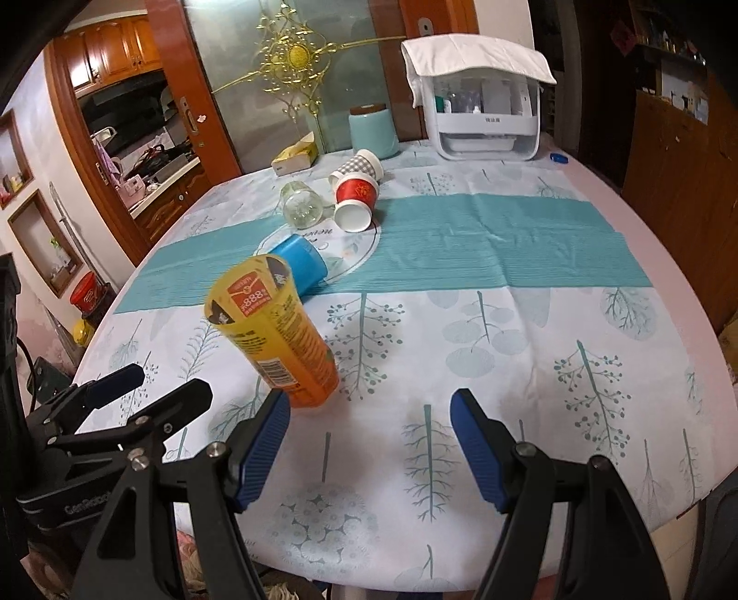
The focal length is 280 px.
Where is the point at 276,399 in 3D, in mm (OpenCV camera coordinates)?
(-37, 32, 104)

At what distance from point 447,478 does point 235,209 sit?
65.7 cm

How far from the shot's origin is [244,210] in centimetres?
55.5

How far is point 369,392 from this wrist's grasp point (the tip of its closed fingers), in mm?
112

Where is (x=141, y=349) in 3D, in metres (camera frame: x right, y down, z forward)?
(-0.357, 0.049, 0.333)

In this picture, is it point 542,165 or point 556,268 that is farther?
point 542,165

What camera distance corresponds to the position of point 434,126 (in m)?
0.477

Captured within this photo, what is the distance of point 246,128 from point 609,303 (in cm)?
98.1

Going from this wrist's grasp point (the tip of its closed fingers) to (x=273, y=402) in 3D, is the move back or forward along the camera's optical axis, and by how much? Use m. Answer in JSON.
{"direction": "back", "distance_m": 0.027}

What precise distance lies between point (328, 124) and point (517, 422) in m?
0.847

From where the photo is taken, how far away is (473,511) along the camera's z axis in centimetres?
15.9

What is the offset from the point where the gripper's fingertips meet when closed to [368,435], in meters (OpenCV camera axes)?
(-0.002, 0.058, 0.084)

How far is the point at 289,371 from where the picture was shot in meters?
0.189

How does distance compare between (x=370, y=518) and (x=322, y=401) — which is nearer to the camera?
(x=370, y=518)

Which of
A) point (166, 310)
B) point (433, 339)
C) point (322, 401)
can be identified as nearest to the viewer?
point (322, 401)

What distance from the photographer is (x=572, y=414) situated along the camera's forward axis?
18.3 centimetres

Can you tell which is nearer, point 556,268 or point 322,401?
point 322,401

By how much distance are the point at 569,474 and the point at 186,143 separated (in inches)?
94.05

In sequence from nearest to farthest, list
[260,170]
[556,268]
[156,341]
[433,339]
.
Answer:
[433,339] < [556,268] < [156,341] < [260,170]

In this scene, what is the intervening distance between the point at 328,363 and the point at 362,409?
5.0 centimetres

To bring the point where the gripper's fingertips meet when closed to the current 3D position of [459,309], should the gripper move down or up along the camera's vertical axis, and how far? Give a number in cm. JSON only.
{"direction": "up", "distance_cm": 4.5}

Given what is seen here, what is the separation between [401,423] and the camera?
0.215m

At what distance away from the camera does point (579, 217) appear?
1.134 ft

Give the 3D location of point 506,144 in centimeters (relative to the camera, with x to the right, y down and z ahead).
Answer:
(30.2, -38.5, 48.8)

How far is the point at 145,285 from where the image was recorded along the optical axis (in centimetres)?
46.1

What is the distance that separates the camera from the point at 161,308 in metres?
0.390

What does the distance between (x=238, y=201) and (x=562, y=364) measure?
72.3cm
